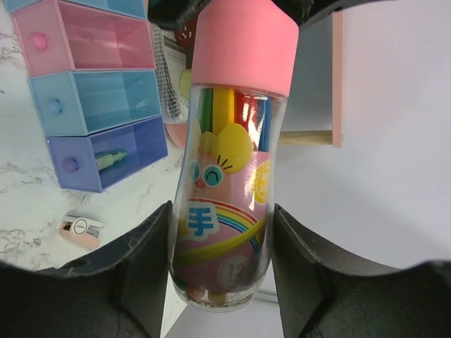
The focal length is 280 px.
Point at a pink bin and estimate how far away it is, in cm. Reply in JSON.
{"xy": [65, 35], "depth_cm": 30.3}
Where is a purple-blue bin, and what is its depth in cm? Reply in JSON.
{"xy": [141, 139], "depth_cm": 50.4}
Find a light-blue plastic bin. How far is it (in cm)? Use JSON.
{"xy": [79, 103], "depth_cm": 32.0}
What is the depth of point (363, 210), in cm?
64.9
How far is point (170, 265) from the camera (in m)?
0.123
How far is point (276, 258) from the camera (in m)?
0.121
